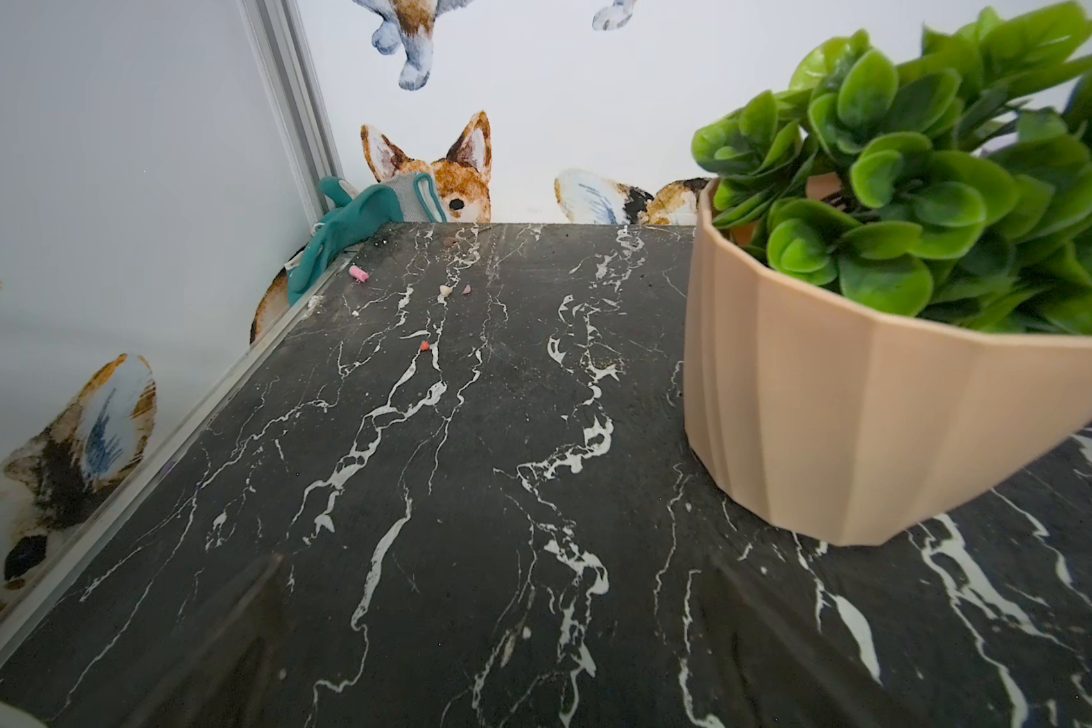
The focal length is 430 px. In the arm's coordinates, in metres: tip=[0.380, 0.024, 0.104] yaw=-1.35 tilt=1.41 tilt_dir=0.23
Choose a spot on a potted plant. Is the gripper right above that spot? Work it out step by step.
Potted plant: pixel (908, 322)
Going straight down, the gripper lands at: (517, 722)
Gap right in the image ≈ 0.110 m
Gap up in the image ≈ 0.045 m
Image right, in the arm's axes = (cos(yaw), sin(yaw)) = (cos(-1.35), sin(-1.35)) = (0.219, -0.976)
Image up, in the arm's axes = (-sin(yaw), cos(yaw)) = (0.976, 0.219)
Move = gap right * image right + gap up * image up = 0.110 * (0.219, -0.976) + 0.045 * (0.976, 0.219) = (0.068, -0.098) m
Target = tip + move = (0.380, 0.024) + (0.068, -0.098) = (0.448, -0.074) m
Distance to move = sqrt(0.068^2 + (-0.098)^2) = 0.119 m
Lined up (within 0.02 m)? 0.119 >= 0.02, so no
